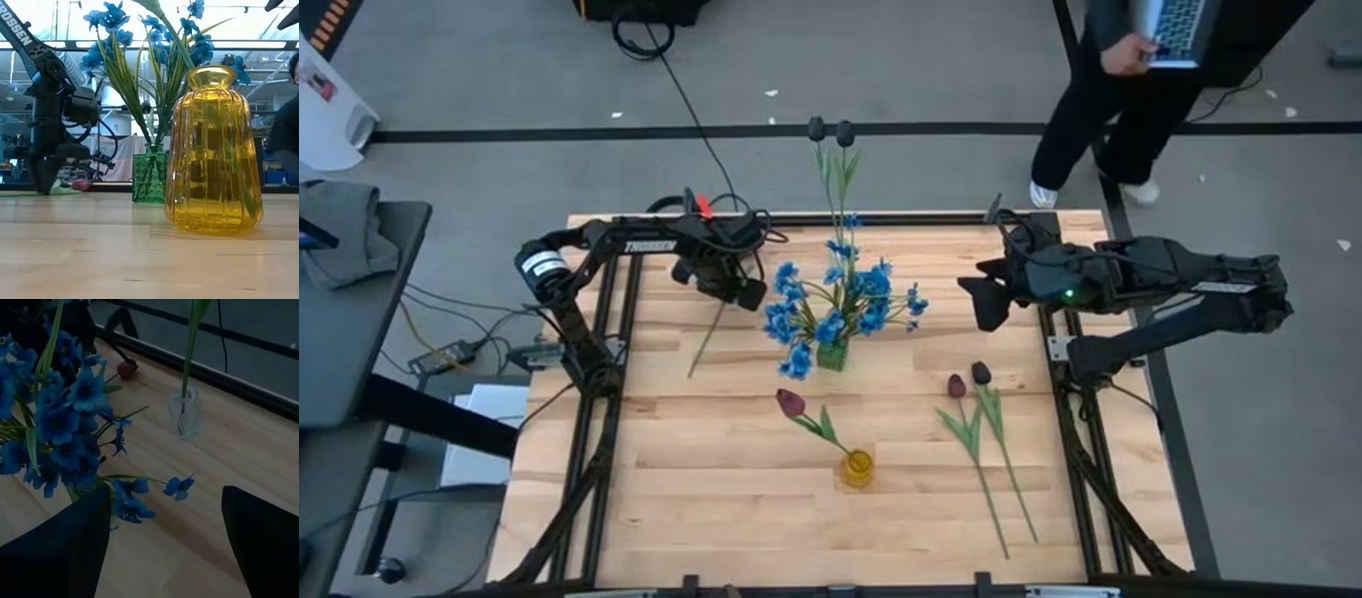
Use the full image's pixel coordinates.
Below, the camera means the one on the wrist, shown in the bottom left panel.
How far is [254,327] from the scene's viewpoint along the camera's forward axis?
1834 mm

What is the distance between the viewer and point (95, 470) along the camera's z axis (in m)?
0.26

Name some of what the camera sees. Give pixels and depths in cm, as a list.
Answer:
- blue flowers (41, 423): 20.1 cm

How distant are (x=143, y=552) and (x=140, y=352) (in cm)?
44.6

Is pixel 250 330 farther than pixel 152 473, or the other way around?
pixel 250 330

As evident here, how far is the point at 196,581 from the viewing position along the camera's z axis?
1.210ft

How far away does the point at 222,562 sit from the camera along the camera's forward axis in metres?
0.37

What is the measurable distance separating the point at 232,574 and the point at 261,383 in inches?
56.54

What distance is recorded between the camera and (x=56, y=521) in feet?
0.24

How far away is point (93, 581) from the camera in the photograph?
0.273 feet

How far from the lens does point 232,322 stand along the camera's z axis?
1916mm

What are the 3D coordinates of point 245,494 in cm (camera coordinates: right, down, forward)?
(3.4, 1.6, 9.7)

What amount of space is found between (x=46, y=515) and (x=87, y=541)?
1.466 feet

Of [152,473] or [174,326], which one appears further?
[174,326]

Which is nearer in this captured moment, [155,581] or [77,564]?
[77,564]

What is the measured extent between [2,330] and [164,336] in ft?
5.78

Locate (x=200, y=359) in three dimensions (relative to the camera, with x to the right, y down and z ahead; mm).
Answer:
(336, -590, 1799)

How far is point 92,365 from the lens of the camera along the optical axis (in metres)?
0.26
